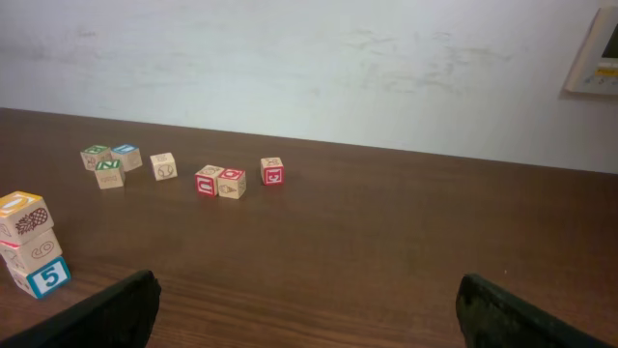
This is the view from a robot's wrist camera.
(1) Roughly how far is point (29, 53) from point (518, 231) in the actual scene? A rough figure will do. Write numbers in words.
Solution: Nine hundred thirty-seven millimetres
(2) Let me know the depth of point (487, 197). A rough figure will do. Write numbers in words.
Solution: Four hundred seventy-five millimetres
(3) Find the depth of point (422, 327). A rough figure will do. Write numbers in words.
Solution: Two hundred seventy-eight millimetres
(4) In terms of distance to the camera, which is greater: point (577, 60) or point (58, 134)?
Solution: Point (58, 134)
